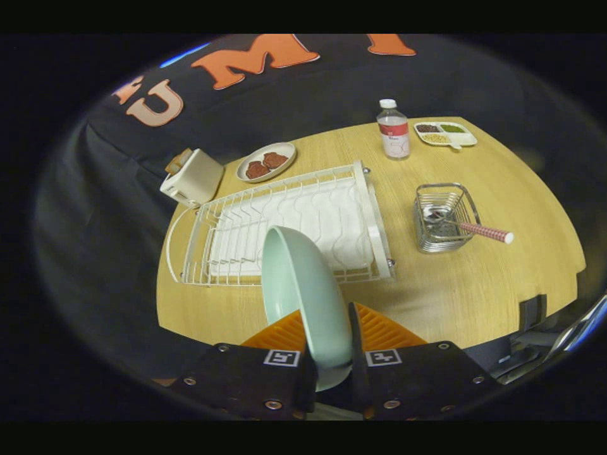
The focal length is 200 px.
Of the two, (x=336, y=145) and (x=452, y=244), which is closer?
(x=452, y=244)

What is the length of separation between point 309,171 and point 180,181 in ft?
1.25

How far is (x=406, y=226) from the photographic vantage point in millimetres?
310

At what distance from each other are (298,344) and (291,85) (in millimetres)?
640

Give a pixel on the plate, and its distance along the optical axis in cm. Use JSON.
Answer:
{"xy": [303, 291], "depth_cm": 10.1}

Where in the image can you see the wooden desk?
[506, 279]

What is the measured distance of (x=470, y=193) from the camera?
0.898ft

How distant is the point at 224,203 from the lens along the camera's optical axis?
0.54 m

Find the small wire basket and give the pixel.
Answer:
(442,216)

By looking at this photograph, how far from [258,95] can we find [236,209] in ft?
1.25

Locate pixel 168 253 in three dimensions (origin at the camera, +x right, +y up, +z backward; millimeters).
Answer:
(-518, -83, -596)

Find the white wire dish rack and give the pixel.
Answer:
(337, 217)

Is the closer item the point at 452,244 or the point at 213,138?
the point at 452,244

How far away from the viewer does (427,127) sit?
405 mm

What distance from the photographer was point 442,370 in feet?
0.14

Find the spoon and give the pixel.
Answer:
[474, 229]

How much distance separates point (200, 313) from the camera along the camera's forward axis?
0.40 meters

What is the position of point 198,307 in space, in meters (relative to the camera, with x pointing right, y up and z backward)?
(-0.270, -0.194, -0.405)

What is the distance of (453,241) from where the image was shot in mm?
215

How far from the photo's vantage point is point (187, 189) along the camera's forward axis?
19.55 inches

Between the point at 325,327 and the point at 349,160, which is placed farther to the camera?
the point at 349,160

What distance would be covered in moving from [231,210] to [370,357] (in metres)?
0.50
